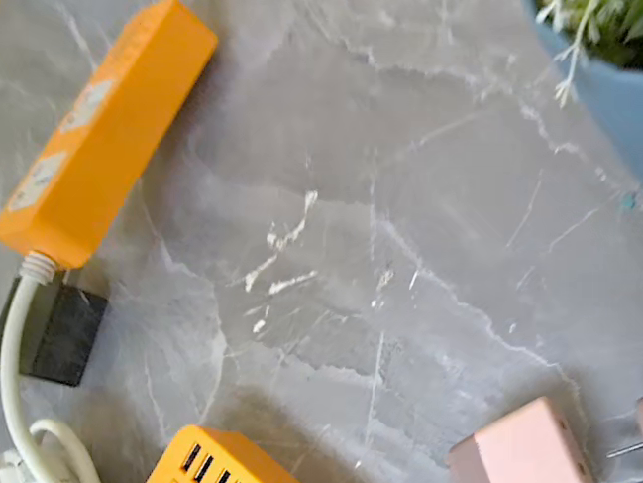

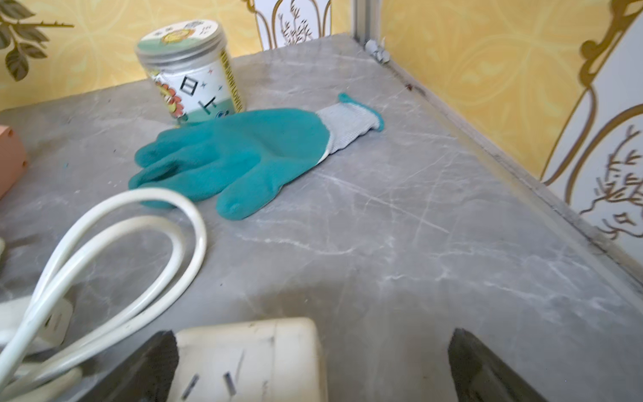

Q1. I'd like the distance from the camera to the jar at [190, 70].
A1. 251 millimeters.

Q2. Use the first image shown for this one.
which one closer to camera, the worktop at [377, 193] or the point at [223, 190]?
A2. Should be the worktop at [377, 193].

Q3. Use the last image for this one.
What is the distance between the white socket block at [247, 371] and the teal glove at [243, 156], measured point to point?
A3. I'd say 173 millimeters.

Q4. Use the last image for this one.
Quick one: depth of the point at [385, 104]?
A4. Roughly 318 millimeters from the viewpoint.

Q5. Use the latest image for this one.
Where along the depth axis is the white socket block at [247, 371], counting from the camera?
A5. Depth: 103 millimeters.

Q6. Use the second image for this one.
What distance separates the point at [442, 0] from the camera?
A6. Depth: 335 millimeters.

